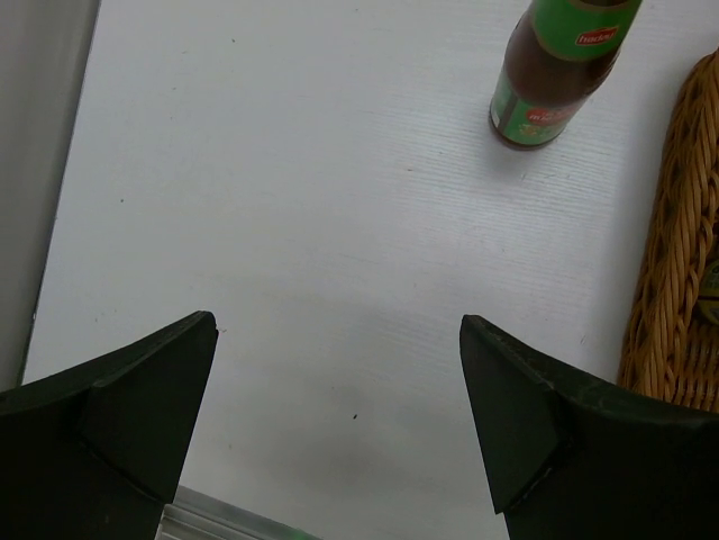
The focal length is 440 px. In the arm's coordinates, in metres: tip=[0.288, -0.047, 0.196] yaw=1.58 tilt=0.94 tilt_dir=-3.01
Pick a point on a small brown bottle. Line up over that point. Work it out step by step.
Small brown bottle: at (563, 50)
Where the gripper would land: (386, 307)
Offset right in the image ≈ 0.089 m
Offset up in the image ≈ 0.114 m
Image right, in the arm's axes = (cos(yaw), sin(yaw)) = (cos(1.58), sin(1.58)) = (-0.009, 1.000)
Image up, in the arm's axes = (-sin(yaw), cos(yaw)) = (-1.000, -0.009)
Move = offset right * image right + offset up * image up = 0.089 * (-0.009, 1.000) + 0.114 * (-1.000, -0.009) = (-0.115, 0.088) m
Goal = tip + move = (0.288, -0.047) + (-0.115, 0.088) = (0.173, 0.041) m
Distance to move = sqrt((-0.115)^2 + 0.088^2) = 0.145 m
Lined up before the move (within 0.02 m)? 0.145 >= 0.02, so no
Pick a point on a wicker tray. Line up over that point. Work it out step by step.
Wicker tray: at (670, 351)
Where the gripper would land: (386, 307)
Offset right in the image ≈ 0.164 m
Offset up in the image ≈ -0.022 m
Image right, in the arm's axes = (cos(yaw), sin(yaw)) = (cos(1.58), sin(1.58)) = (-0.009, 1.000)
Image up, in the arm's axes = (-sin(yaw), cos(yaw)) = (-1.000, -0.009)
Move = offset right * image right + offset up * image up = 0.164 * (-0.009, 1.000) + (-0.022) * (-1.000, -0.009) = (0.021, 0.164) m
Goal = tip + move = (0.288, -0.047) + (0.021, 0.164) = (0.309, 0.117) m
Distance to move = sqrt(0.021^2 + 0.164^2) = 0.165 m
Lined up before the move (within 0.02 m)? 0.165 >= 0.02, so no
